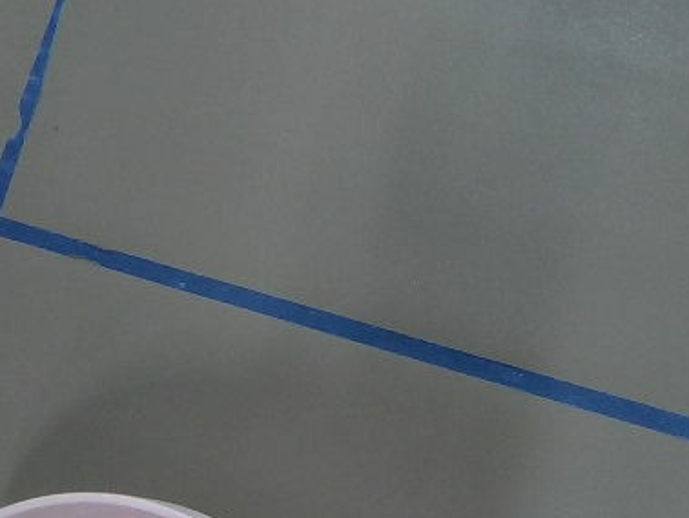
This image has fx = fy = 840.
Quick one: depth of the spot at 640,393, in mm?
Roughly 382 mm from the viewpoint.
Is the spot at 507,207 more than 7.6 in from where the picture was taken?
yes
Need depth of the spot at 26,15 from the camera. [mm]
I'd estimate 467 mm.
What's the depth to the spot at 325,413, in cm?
About 40.8 cm.
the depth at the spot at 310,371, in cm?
Around 41.2 cm.
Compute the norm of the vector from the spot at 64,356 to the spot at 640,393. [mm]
284 mm
